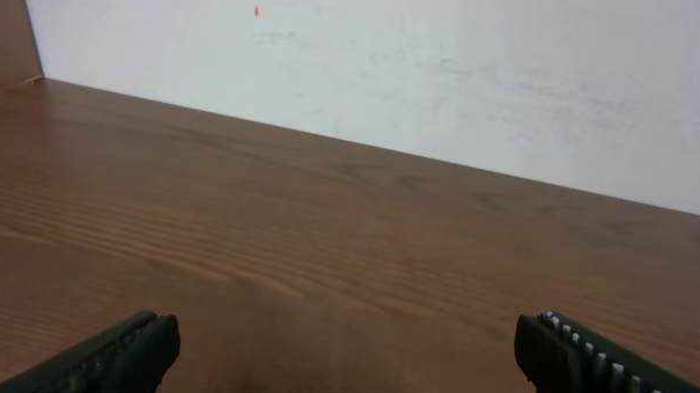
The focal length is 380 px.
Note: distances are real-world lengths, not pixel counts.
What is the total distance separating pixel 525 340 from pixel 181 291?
293mm

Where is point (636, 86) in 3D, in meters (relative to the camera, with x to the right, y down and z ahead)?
(0.421, -0.162, 0.547)

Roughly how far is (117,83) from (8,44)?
153 millimetres

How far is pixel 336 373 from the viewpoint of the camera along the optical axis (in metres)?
0.28

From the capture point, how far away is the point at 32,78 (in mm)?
635

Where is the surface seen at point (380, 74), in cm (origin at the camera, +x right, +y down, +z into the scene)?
(4.7, -18.9, 58.4)

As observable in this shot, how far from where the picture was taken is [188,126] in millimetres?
590

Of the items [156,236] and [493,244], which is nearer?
[156,236]

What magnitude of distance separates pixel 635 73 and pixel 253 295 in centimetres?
60.2

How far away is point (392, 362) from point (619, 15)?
0.55 meters

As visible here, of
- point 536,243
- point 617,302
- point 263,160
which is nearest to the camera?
point 617,302

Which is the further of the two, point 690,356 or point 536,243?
point 536,243

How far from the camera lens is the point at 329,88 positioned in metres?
0.60

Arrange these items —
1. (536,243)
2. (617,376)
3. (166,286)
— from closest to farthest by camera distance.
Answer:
(617,376) < (166,286) < (536,243)

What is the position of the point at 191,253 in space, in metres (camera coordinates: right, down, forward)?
(-0.151, 0.055, 0.357)

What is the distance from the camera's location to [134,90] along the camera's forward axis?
0.65 meters

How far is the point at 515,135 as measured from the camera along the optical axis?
1.985 feet

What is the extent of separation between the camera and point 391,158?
2.011 feet

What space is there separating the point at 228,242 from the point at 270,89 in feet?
1.07

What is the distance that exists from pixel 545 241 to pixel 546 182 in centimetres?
19.7

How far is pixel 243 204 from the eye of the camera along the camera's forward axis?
440 mm

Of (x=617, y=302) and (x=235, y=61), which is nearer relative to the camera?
(x=617, y=302)

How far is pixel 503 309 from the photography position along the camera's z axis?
36.3 cm
